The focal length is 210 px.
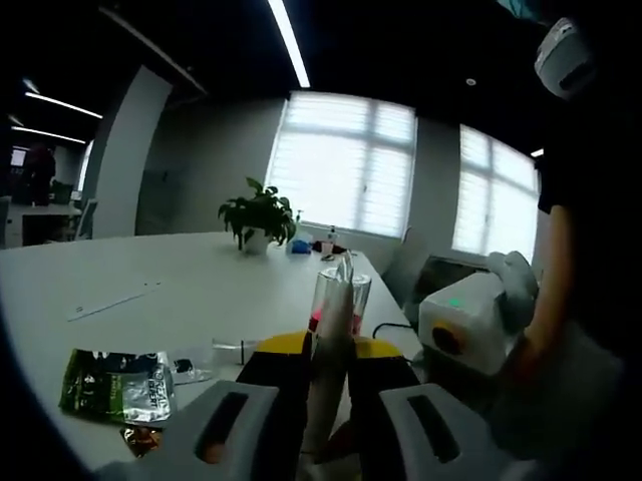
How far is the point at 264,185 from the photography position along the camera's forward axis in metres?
2.493

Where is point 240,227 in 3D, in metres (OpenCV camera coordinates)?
(-0.390, -0.055, 0.919)

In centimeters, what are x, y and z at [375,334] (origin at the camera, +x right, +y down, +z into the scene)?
(10.3, 19.2, 39.4)

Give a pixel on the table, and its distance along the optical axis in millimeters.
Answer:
(150, 291), 336 millimeters

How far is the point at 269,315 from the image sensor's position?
403 millimetres

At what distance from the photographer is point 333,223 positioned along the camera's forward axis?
250.9 cm

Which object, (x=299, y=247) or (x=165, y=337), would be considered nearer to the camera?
(x=165, y=337)

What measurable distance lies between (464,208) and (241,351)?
9.557 ft

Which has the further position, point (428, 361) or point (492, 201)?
point (492, 201)

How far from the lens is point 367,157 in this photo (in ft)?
8.013

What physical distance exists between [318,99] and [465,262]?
2948 mm

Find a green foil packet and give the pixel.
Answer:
[116,386]

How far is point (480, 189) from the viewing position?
229.2cm

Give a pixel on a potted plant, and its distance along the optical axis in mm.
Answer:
(259, 215), 915 mm

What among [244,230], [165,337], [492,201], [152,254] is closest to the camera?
[165,337]

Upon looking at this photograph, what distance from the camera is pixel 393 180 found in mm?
2431

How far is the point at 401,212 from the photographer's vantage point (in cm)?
244.0

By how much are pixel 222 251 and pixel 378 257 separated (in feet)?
6.249

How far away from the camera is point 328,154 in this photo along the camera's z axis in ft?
8.131

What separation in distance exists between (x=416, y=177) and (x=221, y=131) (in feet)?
9.024
